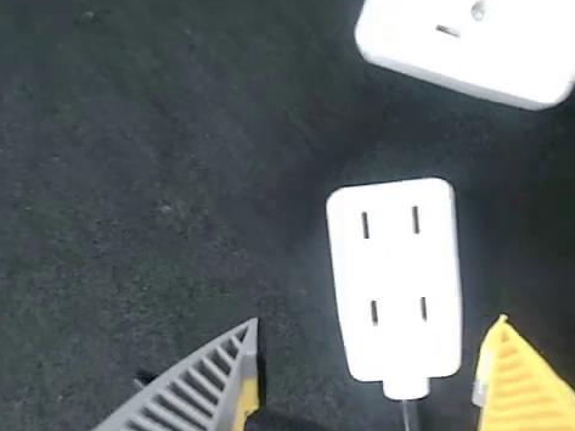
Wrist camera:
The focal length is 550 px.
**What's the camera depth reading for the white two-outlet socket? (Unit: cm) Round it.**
12 centimeters

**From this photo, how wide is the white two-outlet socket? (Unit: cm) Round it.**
3 centimeters

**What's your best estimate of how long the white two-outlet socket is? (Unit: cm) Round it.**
5 centimeters

